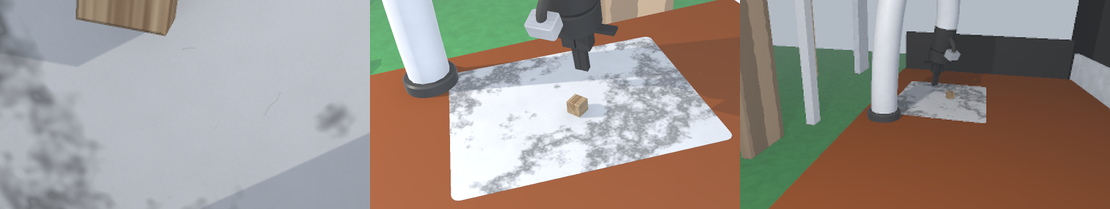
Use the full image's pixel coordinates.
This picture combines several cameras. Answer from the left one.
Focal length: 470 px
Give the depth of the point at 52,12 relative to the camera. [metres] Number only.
0.142
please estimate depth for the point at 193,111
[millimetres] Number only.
149
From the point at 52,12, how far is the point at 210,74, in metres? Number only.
0.048
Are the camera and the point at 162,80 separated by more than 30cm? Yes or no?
no
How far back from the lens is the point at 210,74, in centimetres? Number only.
14.4
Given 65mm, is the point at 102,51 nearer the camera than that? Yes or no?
no
